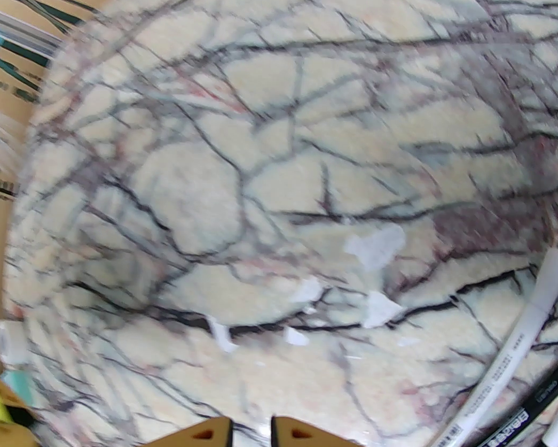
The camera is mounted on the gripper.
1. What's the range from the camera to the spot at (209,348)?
9.7 inches.
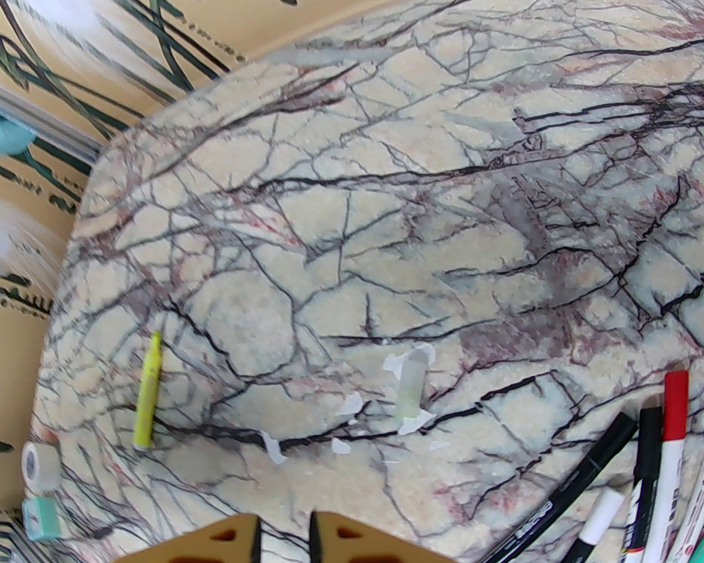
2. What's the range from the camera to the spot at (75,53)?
19.4 inches.
